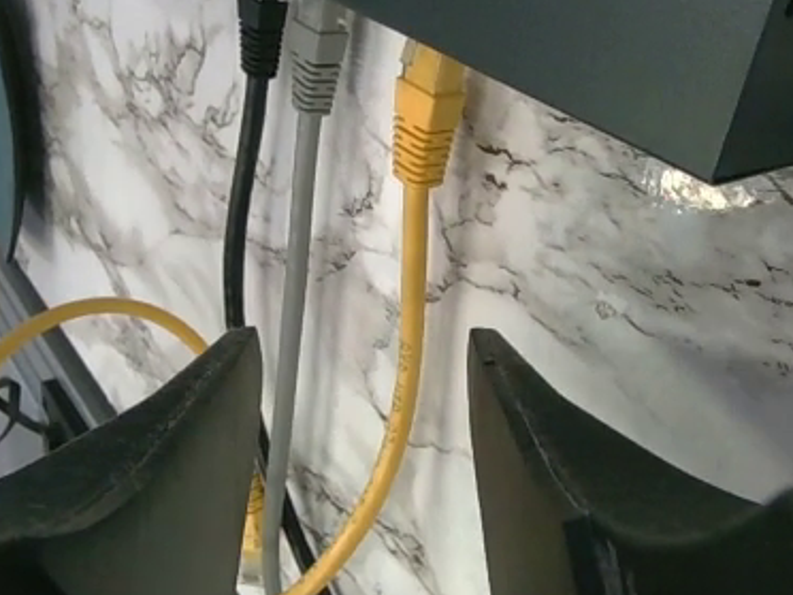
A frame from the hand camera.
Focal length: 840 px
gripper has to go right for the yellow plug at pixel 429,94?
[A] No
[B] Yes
[B]
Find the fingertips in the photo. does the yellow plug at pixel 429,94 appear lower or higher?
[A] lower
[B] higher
[B]
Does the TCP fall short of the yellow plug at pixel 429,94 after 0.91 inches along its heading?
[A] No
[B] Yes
[B]
